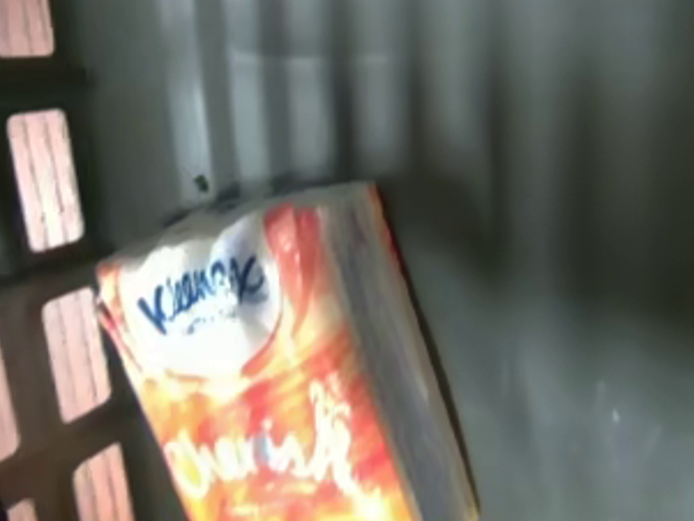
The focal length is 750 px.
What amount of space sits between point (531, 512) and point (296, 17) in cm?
11.1

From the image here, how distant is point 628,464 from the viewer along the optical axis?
0.143 meters

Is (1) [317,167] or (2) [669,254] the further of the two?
(1) [317,167]

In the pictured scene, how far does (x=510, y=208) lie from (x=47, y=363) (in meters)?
0.093

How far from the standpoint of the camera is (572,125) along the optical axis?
0.430 feet

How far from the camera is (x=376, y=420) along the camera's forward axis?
12.9 cm

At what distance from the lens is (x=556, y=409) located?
0.146 metres

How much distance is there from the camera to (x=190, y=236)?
5.46 inches

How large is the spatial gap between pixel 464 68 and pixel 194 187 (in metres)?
0.064

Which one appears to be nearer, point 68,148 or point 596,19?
point 596,19

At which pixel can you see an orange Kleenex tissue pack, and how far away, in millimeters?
[293,397], 130 millimeters

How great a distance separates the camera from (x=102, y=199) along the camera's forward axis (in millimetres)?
156

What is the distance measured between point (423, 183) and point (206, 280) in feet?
0.148

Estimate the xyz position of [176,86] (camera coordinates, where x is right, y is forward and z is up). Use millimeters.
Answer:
(-35, 158, 36)

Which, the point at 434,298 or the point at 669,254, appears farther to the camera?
the point at 434,298

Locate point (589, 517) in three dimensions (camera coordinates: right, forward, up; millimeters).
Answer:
(49, 148, -52)

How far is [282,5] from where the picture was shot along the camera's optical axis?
146 mm

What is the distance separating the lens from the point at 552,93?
0.430 feet
